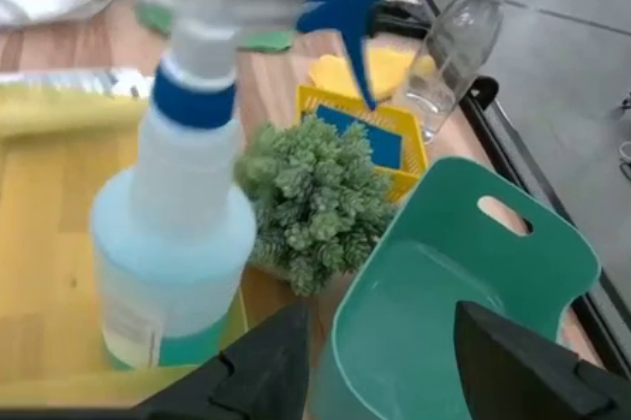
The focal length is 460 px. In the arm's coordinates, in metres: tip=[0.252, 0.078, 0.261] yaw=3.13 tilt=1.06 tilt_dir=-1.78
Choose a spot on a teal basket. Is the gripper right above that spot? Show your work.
Teal basket: at (449, 258)
Spot straight below the gripper: below the image
Gap right in the image ≈ 0.207 m
Gap up in the image ≈ 0.252 m
Image right, in the arm's axes = (cos(yaw), sin(yaw)) = (cos(3.13), sin(3.13)) = (-1.000, 0.012)
Image up, in the arm's axes = (-sin(yaw), cos(yaw)) = (-0.012, -1.000)
Move = gap right · image right + gap up · image up = 0.207 · (-1.000, 0.012) + 0.252 · (-0.012, -1.000) = (-0.210, -0.250) m
New position = tip + move = (0.252, 0.078) + (-0.210, -0.250) = (0.042, -0.172) m
Distance to move = √((-0.210)² + (-0.250)²) = 0.326 m
Lined up (within 0.02 m)? 0.326 ≥ 0.02, so no
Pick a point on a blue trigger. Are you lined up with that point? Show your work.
Blue trigger: at (343, 13)
Spot straight below the gripper: below the image
Gap right in the image ≈ -0.015 m
Gap up in the image ≈ 0.120 m
Image right, in the arm's axes = (cos(yaw), sin(yaw)) = (cos(3.13), sin(3.13)) = (-1.000, 0.012)
Image up, in the arm's axes = (-sin(yaw), cos(yaw)) = (-0.012, -1.000)
Move = gap right · image right + gap up · image up = -0.015 · (-1.000, 0.012) + 0.120 · (-0.012, -1.000) = (0.014, -0.120) m
New position = tip + move = (0.252, 0.078) + (0.014, -0.120) = (0.266, -0.042) m
Distance to move = √(0.014² + (-0.120)²) = 0.121 m
Lined up (within 0.02 m)? 0.121 ≥ 0.02, so no
